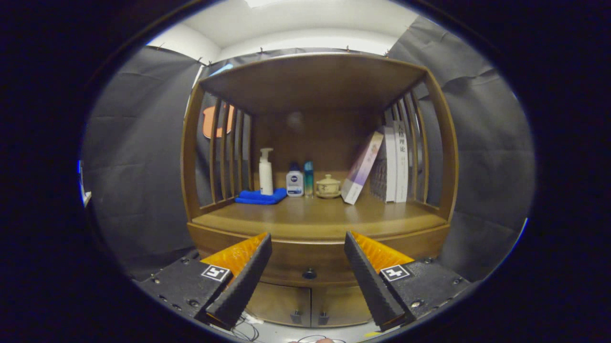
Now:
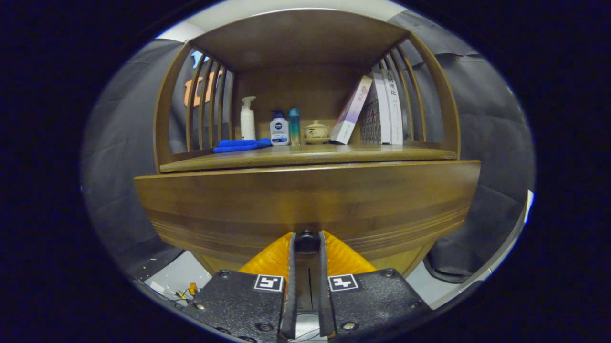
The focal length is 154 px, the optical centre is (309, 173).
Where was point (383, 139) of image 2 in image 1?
[387, 198]
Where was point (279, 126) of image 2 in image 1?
[294, 178]
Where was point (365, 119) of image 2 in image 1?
[374, 174]
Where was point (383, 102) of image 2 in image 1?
[391, 161]
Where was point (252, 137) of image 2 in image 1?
[270, 190]
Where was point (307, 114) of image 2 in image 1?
[320, 164]
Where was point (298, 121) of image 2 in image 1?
[312, 174]
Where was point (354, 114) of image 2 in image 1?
[363, 176]
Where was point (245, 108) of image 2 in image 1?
[263, 160]
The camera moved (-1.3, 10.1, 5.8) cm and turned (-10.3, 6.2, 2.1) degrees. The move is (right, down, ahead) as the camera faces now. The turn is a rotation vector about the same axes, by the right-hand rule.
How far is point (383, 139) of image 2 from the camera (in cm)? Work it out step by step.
Match in image 1: (387, 198)
Lens distortion: too large to triangulate
Estimated depth ≈ 35.8 cm
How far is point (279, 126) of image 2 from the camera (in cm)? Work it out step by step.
Match in image 1: (294, 178)
Lens distortion: too large to triangulate
Estimated depth ≈ 46.6 cm
